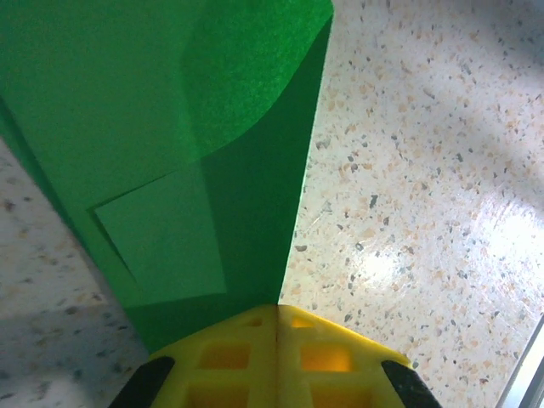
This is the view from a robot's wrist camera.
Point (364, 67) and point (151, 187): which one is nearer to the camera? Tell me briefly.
Point (151, 187), it seems.
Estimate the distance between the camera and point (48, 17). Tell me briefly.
Looks like 87 mm.
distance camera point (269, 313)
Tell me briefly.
Looks like 84 mm.
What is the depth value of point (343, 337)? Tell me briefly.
Estimated at 71 mm.
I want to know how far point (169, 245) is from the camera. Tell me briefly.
Close to 93 mm.
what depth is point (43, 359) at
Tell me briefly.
Somewhere near 86 mm.
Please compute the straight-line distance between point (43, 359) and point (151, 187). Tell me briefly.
About 53 mm apart.
